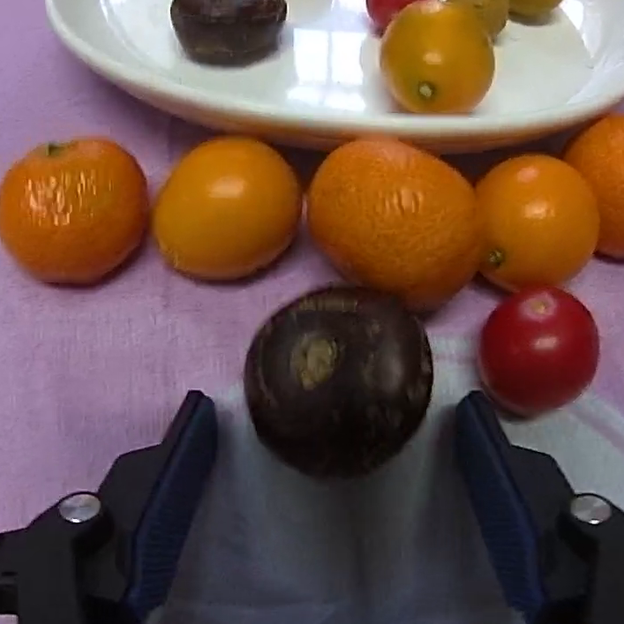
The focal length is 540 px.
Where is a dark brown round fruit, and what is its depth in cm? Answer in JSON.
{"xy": [339, 372], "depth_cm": 10.9}
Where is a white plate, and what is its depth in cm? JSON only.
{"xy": [564, 70], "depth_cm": 19.7}
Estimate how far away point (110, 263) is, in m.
0.133
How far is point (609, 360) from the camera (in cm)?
13.9
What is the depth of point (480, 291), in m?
0.147
